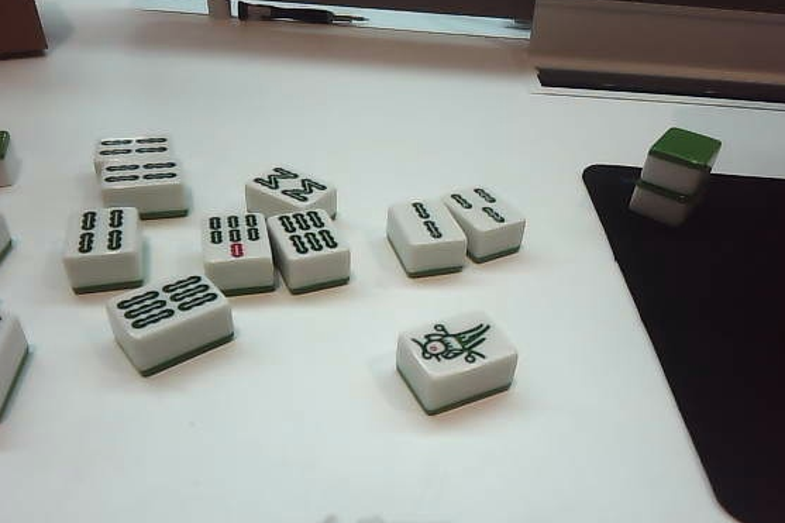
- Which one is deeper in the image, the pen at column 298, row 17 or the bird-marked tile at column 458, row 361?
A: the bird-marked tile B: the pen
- B
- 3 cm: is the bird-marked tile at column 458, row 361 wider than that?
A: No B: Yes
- B
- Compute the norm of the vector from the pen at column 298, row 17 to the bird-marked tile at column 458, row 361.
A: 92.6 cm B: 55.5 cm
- B
